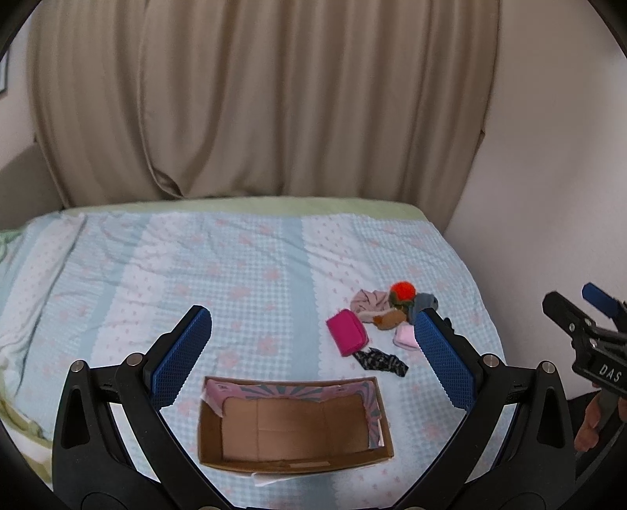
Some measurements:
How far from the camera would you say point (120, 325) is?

Its depth is about 49.5 cm.

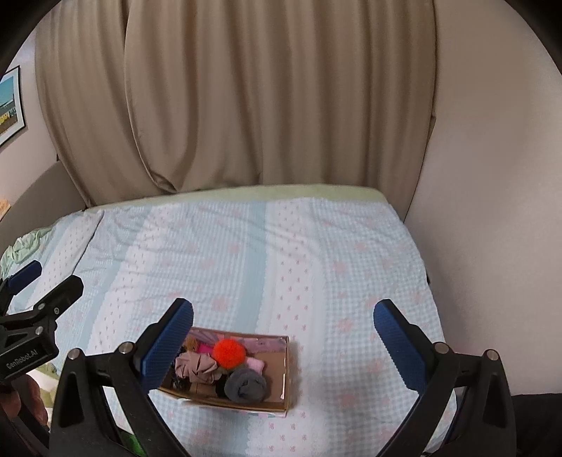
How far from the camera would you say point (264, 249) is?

Its depth is about 72.1 cm.

